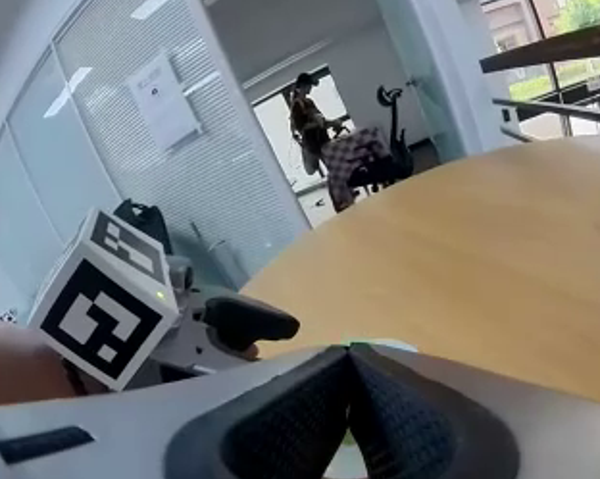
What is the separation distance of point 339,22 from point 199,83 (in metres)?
2.979

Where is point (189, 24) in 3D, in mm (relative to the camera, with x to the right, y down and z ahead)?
(-596, -1044, 1211)

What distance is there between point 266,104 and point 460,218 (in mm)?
4289

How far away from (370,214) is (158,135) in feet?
4.570

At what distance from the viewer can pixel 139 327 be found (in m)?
0.153

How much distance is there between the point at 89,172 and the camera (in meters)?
1.849

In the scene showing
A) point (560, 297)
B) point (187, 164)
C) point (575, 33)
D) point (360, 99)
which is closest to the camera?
point (560, 297)

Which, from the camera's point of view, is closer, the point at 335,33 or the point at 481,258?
the point at 481,258

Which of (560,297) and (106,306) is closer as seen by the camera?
(106,306)

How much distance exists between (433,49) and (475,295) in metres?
1.124

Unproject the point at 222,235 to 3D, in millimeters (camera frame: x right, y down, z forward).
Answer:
(-463, -19, 1740)

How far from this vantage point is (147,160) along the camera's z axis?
165.2 cm

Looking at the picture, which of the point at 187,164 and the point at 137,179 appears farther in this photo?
the point at 137,179

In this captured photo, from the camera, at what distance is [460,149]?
47.71 inches

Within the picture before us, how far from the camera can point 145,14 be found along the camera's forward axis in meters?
1.242

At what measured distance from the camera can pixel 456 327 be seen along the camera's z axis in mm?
289

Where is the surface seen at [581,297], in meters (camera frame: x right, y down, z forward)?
(0.279, 0.069, 0.212)

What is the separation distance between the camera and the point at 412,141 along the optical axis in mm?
3822

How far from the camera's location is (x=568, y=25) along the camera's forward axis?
8.410 ft

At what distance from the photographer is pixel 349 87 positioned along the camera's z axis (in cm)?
371.3

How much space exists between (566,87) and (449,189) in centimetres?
503.1

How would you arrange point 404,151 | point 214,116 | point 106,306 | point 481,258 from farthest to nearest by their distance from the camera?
point 404,151 → point 214,116 → point 481,258 → point 106,306

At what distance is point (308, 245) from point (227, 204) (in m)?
1.003
